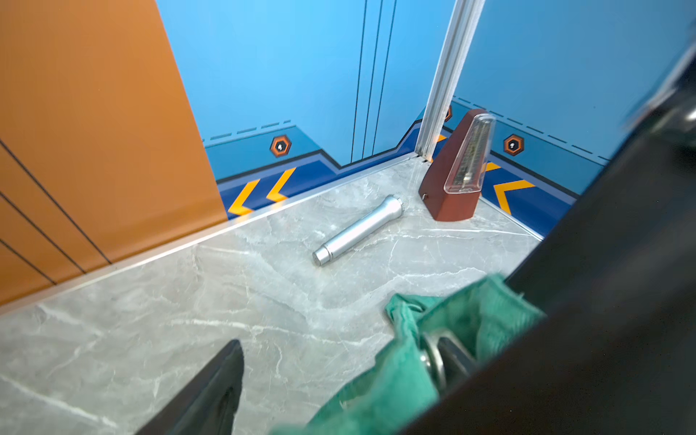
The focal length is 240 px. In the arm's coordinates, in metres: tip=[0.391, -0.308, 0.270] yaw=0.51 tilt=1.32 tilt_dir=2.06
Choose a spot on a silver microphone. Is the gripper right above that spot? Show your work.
Silver microphone: at (357, 230)
Where the gripper would land: below the picture
Error right in the picture ≈ 0.051 m
Error up in the picture ≈ 0.288 m
Picture right, in the arm's axes = (cos(yaw), sin(yaw)) = (cos(0.51), sin(0.51)) = (0.873, 0.488)
Picture up, in the arm's axes = (-sin(yaw), cos(yaw)) = (-0.488, 0.873)
Move = error right × picture right + error up × picture up = 0.051 × (0.873, 0.488) + 0.288 × (-0.488, 0.873) = (-0.096, 0.276) m
Goal = tip + move = (0.391, -0.308) + (-0.096, 0.276) = (0.295, -0.032) m
Distance to move = √((-0.096)² + 0.276²) = 0.292 m
Lined up (within 0.02 m)? 0.292 ≥ 0.02, so no
